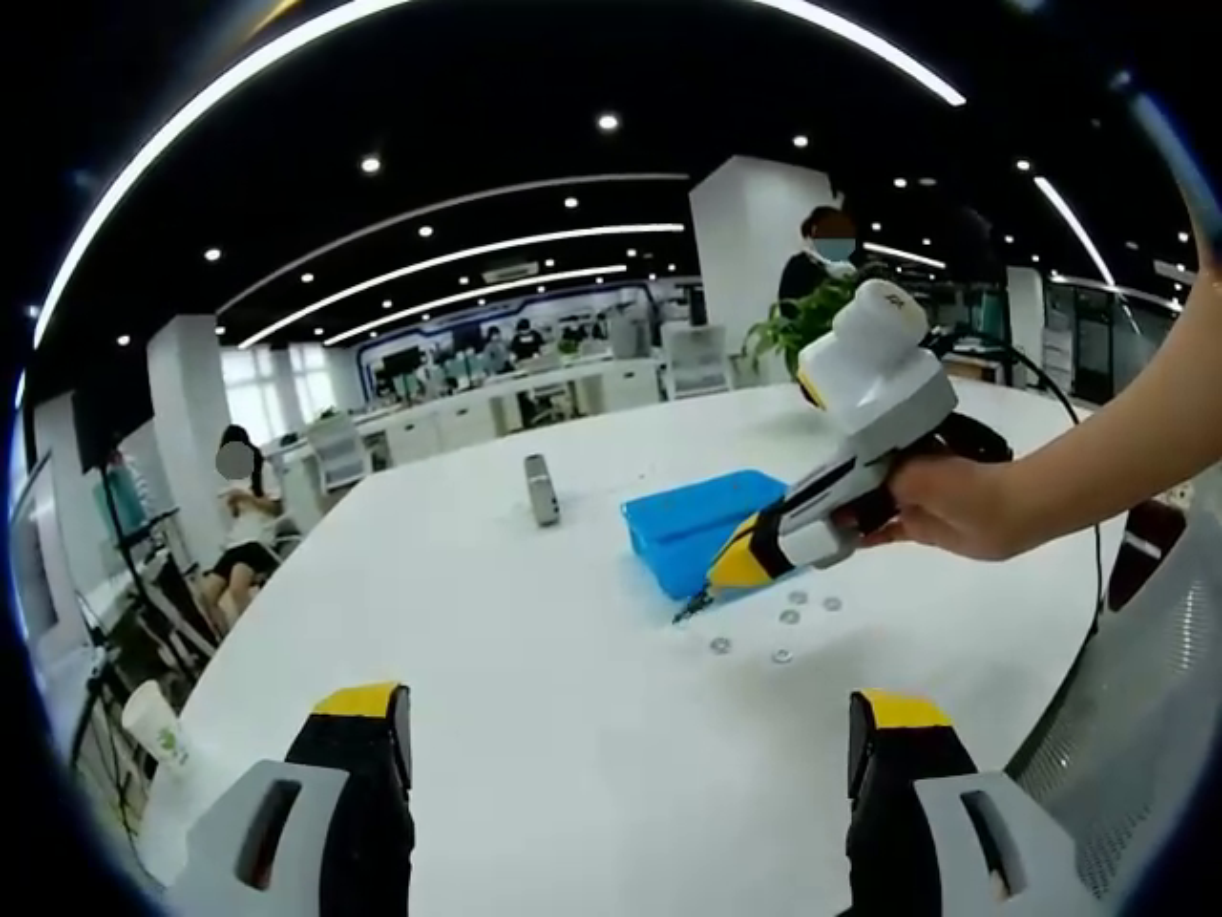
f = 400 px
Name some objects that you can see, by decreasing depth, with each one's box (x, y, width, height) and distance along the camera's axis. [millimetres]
1. white cabinet: [601, 361, 58, 52]; 2783 mm
2. white cabinet: [435, 397, 61, 54]; 2558 mm
3. white cabinet: [386, 416, 55, 50]; 2461 mm
4. gray mesh chair: [306, 413, 66, 80]; 2329 mm
5. white cabinet: [273, 449, 50, 84]; 2250 mm
6. green potted plant: [741, 264, 147, 114]; 702 mm
7. blue plastic bin: [622, 470, 165, 130]; 441 mm

